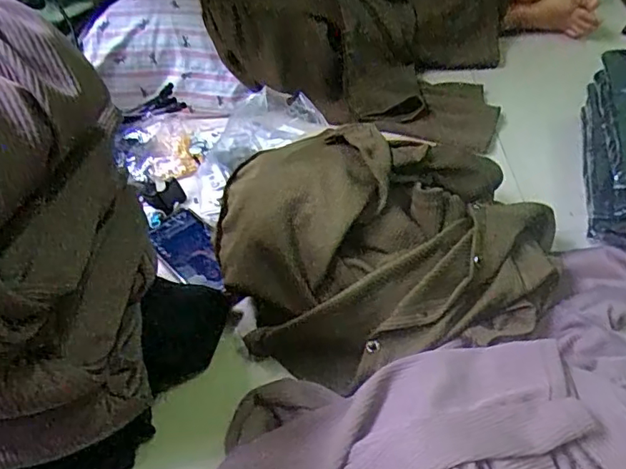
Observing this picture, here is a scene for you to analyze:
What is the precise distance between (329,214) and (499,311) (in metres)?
0.18

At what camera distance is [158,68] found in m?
0.79

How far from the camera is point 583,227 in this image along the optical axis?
2.169ft

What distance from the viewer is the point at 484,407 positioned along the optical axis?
0.43 meters

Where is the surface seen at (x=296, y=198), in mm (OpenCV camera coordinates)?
(-17, -36, 541)

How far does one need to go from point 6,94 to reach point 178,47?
1.619 ft

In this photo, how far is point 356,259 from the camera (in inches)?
20.93

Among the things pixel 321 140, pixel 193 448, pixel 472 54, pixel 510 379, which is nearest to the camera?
pixel 510 379

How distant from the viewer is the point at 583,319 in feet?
1.75

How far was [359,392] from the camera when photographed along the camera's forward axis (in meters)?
0.48

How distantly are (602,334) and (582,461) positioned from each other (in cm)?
15.1

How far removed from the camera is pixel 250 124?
0.80 metres

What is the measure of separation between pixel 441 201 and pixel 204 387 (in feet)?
0.98

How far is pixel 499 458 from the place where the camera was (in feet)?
1.31

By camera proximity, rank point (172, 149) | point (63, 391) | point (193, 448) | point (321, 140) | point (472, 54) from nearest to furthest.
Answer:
point (63, 391), point (193, 448), point (321, 140), point (172, 149), point (472, 54)

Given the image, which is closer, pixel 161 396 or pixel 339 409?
pixel 339 409

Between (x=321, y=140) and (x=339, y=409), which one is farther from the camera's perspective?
(x=321, y=140)

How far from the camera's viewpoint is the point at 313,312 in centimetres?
52.1

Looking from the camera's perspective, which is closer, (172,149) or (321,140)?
(321,140)

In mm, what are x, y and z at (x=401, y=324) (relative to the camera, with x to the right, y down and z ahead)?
(83, 85, 513)

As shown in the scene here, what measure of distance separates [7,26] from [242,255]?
0.30m

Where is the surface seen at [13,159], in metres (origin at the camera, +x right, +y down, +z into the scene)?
(-0.183, -0.046, 0.336)

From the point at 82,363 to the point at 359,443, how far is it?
21.8 cm
